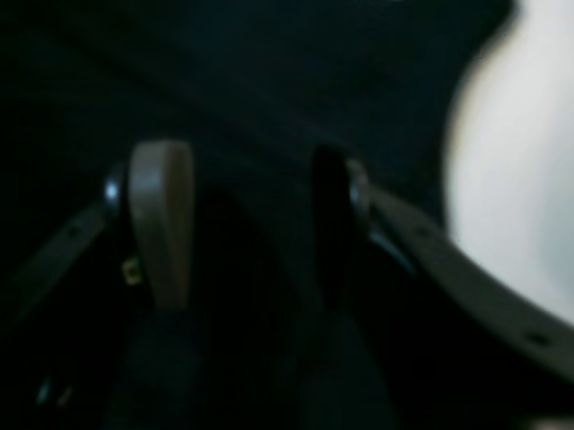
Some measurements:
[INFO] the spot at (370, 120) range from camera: 14.3 centimeters
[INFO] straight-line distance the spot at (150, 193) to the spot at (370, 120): 9.0 centimeters
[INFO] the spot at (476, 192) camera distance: 16.9 centimeters
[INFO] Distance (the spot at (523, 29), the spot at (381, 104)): 7.8 centimeters
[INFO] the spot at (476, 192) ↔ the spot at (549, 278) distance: 5.0 centimeters
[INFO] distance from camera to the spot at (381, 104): 14.4 centimeters
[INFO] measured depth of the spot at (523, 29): 16.9 centimeters
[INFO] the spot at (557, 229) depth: 17.8 centimeters
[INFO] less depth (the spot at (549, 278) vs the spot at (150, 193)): the spot at (150, 193)
